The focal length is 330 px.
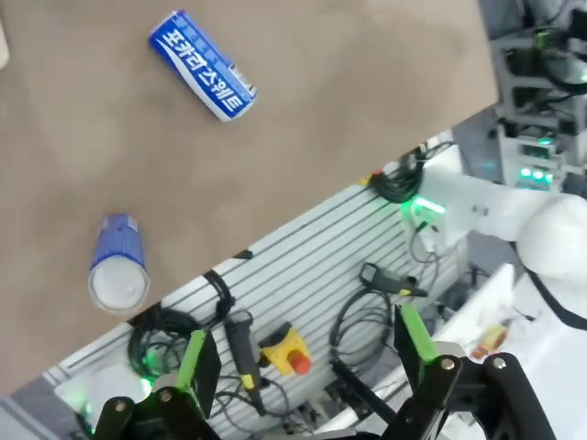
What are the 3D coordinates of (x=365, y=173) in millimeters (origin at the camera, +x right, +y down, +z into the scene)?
(110, -80, 501)

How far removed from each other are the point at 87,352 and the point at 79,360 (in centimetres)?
3.1

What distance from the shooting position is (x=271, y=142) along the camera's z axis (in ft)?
1.357

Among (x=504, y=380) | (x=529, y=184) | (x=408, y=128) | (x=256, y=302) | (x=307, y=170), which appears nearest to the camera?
(x=504, y=380)

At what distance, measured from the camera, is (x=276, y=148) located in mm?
420

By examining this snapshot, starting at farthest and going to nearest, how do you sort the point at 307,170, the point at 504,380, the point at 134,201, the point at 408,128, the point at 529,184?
the point at 529,184, the point at 408,128, the point at 307,170, the point at 134,201, the point at 504,380

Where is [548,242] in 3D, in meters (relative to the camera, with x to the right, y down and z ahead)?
(0.422, 0.028, 0.439)

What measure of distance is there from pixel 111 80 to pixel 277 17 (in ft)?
0.714

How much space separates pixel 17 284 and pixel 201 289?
0.324 m

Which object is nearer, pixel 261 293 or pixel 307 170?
pixel 307 170

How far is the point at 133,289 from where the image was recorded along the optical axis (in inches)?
9.77

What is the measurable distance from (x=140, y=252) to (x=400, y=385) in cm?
77.1

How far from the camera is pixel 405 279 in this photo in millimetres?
802

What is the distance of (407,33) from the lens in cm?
46.7

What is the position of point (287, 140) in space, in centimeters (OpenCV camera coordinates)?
(-0.9, -11.0, 42.3)

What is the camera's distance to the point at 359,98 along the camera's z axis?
18.00 inches

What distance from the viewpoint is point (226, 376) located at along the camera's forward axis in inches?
24.46

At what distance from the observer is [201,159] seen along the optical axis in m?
0.377

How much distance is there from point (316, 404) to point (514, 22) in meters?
3.173

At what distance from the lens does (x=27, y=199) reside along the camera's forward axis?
0.939 ft

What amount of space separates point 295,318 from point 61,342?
467 millimetres

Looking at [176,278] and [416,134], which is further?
[416,134]

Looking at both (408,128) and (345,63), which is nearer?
(345,63)
